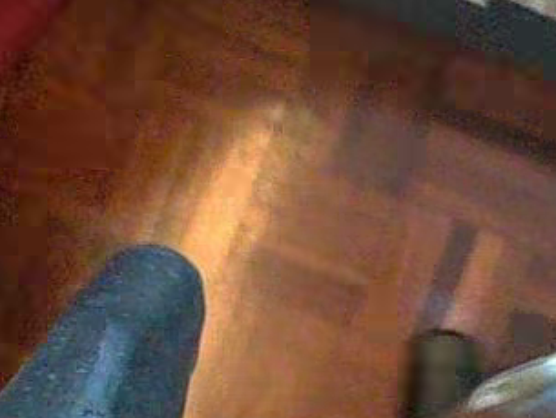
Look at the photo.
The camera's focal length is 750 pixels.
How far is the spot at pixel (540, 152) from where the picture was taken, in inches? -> Somewhere near 24.9 in.
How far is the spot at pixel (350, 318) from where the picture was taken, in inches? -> Somewhere near 25.5 in.
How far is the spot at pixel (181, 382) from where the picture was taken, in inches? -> Somewhere near 3.5 in.
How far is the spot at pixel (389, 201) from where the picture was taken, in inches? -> Somewhere near 25.7 in.
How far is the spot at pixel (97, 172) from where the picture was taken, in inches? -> Somewhere near 27.9 in.
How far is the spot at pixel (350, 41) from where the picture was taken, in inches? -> Somewhere near 26.3 in.
